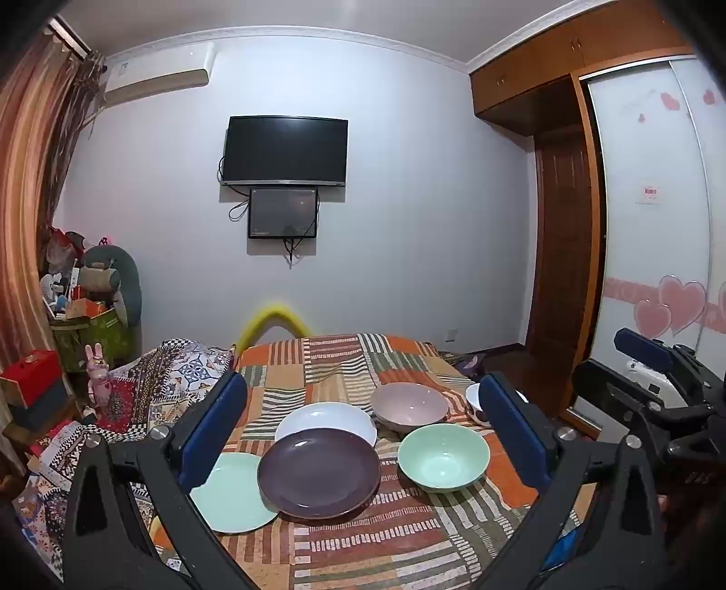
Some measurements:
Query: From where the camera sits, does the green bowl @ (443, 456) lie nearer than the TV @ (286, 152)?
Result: Yes.
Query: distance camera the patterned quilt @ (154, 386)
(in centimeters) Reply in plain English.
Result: Seen from the camera, the patterned quilt @ (154, 386) lies at a depth of 66.2 centimeters.
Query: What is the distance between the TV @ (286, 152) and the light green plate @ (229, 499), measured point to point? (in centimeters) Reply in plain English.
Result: The real-world distance between the TV @ (286, 152) and the light green plate @ (229, 499) is approximately 160.9 centimeters.
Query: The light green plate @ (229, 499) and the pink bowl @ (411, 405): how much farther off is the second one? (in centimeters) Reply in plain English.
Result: The camera's distance to the pink bowl @ (411, 405) is greater than its distance to the light green plate @ (229, 499) by 24.8 centimeters.
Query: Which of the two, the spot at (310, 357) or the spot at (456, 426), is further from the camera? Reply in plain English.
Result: Of the spot at (310, 357) and the spot at (456, 426), the more remote from the camera is the spot at (310, 357).
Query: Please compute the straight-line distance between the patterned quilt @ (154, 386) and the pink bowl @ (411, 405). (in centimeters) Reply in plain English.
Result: The Euclidean distance from the patterned quilt @ (154, 386) to the pink bowl @ (411, 405) measures 77.3 centimeters.
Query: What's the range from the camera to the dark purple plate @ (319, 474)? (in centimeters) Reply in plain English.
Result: In this image, the depth of the dark purple plate @ (319, 474) is roughly 37.1 centimeters.
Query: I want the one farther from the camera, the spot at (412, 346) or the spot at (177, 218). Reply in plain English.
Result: Seen from the camera, of the spot at (412, 346) and the spot at (177, 218) the further one is the spot at (177, 218).
